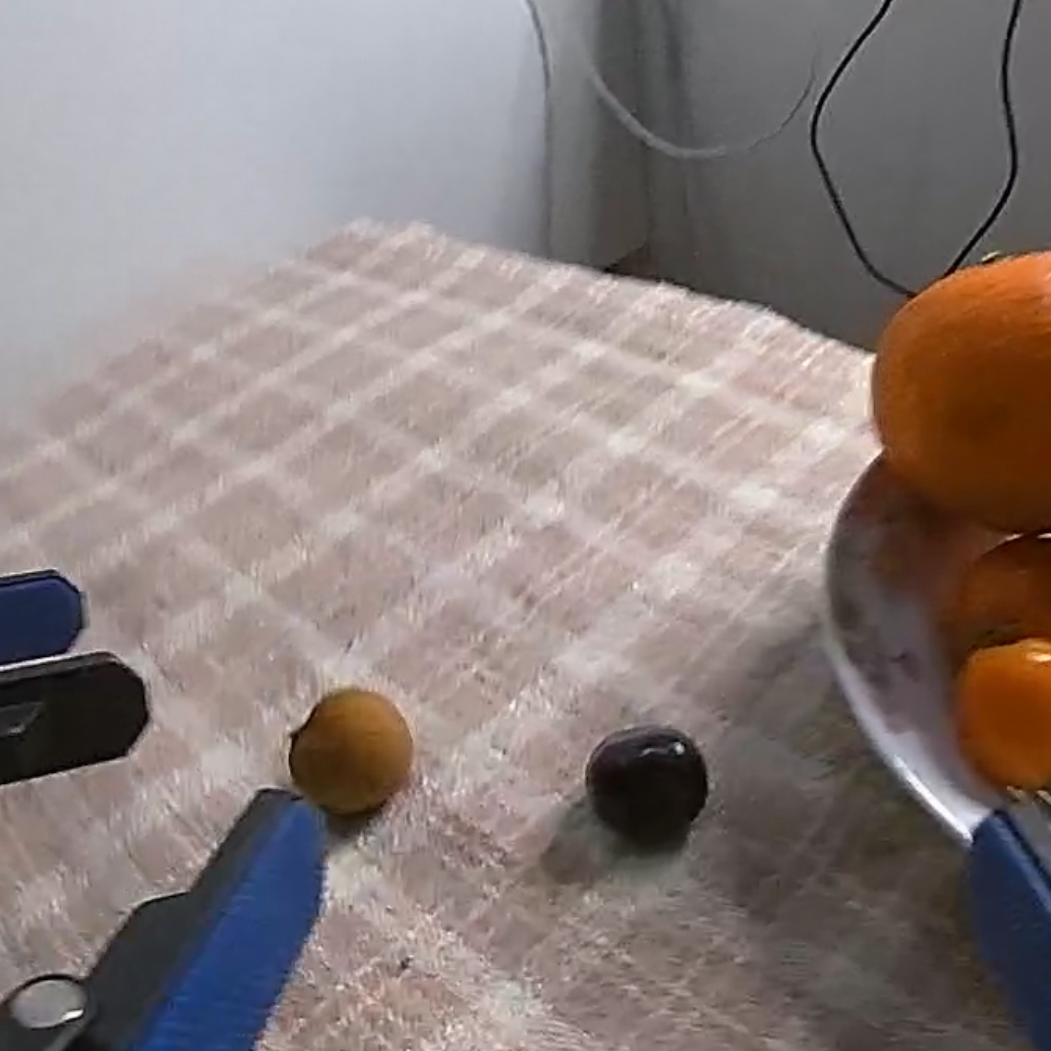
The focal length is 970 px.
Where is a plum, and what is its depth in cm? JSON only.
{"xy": [647, 783], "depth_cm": 18.9}
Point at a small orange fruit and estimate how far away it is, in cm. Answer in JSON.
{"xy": [350, 749], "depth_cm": 19.5}
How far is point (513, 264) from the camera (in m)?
0.412
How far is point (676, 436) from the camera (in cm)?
30.5
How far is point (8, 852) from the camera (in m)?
0.193
